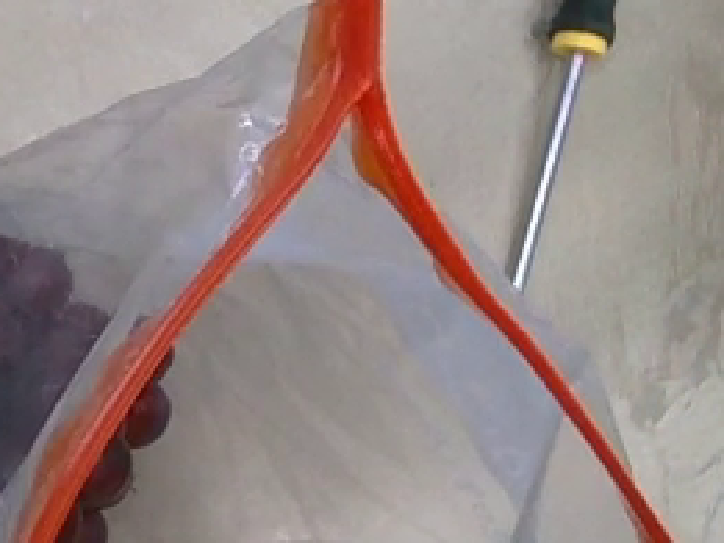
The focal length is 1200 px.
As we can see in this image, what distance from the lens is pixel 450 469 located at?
0.409 meters

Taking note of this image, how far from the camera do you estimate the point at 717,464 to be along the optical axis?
17.79 inches

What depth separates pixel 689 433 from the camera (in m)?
0.447

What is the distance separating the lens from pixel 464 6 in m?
0.417

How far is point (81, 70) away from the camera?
0.361m

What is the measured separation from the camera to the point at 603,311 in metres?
0.434

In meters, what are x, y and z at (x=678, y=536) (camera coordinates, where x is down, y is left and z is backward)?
(0.094, -0.107, -0.444)

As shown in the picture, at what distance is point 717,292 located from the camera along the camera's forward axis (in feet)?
1.489

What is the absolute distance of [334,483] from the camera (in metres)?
0.391

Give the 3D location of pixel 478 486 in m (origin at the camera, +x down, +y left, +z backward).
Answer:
(0.072, -0.037, -0.413)

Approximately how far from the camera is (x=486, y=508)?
0.414 m

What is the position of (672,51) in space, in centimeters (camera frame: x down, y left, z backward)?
(-7.2, -9.9, -44.9)
